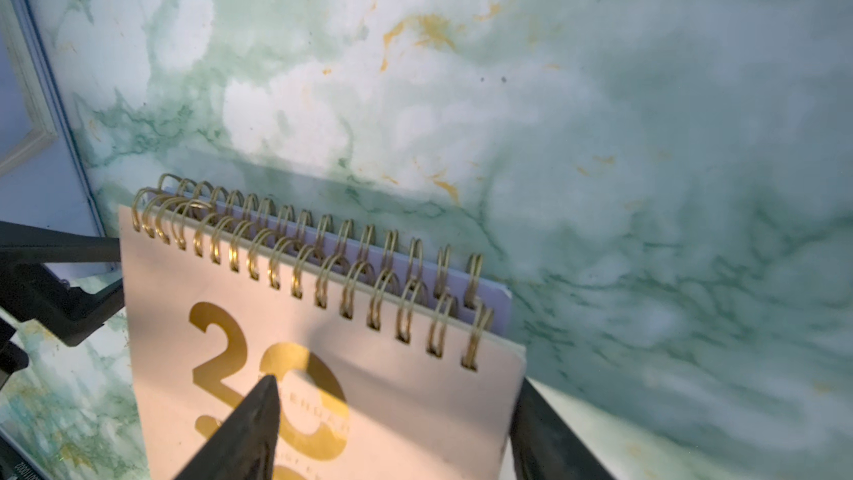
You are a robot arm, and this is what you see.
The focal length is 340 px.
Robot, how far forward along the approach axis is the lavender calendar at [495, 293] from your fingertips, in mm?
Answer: 15 mm.
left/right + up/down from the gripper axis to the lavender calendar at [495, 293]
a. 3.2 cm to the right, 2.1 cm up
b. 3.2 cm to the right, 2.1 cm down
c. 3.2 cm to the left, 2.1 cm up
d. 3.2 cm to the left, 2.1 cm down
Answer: a
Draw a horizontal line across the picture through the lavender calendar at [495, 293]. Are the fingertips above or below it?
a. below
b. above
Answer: a
